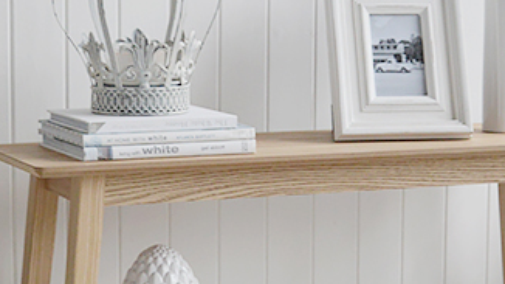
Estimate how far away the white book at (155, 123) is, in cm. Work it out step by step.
Opposite edges: (52, 122), (237, 118)
Physical size ≈ 28.0 cm
Apparent size = sqrt((237 - 52)^2 + (122 - 118)^2) = 185 px
Focal length ≈ 1450 px
Depth = focal length * physical size / apparent size = 1450 * 28.0 / 185 = 219.5 cm
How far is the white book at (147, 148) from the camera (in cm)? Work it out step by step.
Opposite edges: (42, 146), (255, 150)
Physical size ≈ 32.0 cm
Apparent size = sqrt((255 - 42)^2 + (150 - 146)^2) = 213 px
Depth = focal length * physical size / apparent size = 1450 * 32.0 / 213 = 217.8 cm
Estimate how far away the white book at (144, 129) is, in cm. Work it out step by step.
Opposite edges: (41, 127), (237, 119)
Physical size ≈ 29.7 cm
Apparent size = sqrt((237 - 41)^2 + (127 - 119)^2) = 196 px
Depth = focal length * physical size / apparent size = 1450 * 29.7 / 196 = 219.7 cm
